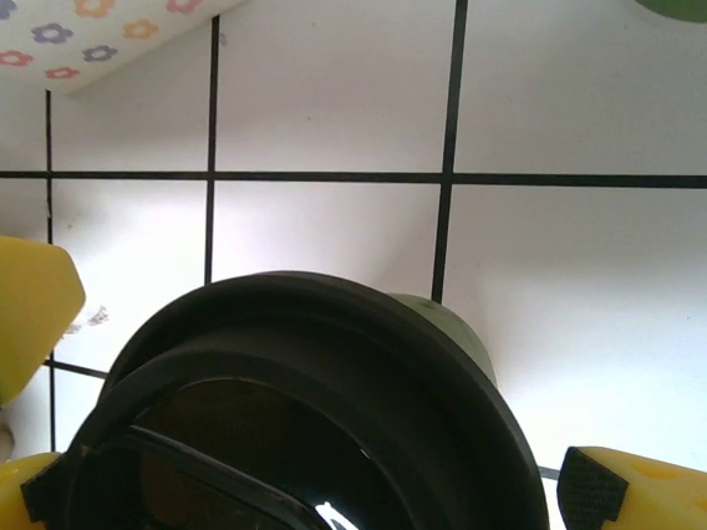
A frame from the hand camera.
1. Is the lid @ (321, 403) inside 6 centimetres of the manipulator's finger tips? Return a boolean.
True
